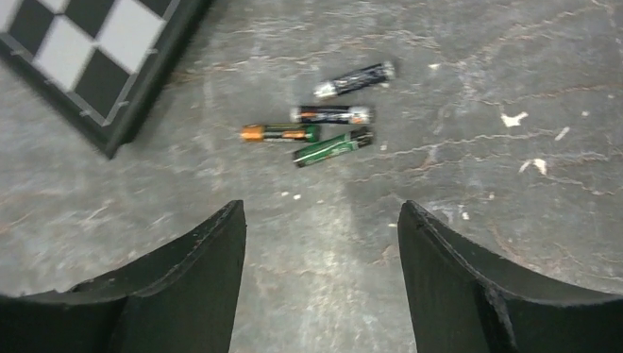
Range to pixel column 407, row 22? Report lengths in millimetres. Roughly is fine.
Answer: 206 millimeters
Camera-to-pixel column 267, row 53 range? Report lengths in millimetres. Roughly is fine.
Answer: 232 millimeters
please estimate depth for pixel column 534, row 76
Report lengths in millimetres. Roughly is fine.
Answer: 188 millimeters
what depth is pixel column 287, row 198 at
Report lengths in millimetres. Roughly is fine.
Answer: 232 millimeters
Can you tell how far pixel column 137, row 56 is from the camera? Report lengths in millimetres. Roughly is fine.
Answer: 238 millimeters
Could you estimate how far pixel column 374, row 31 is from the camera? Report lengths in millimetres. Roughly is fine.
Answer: 212 millimeters
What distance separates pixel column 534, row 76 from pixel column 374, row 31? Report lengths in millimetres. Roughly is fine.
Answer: 82 millimeters
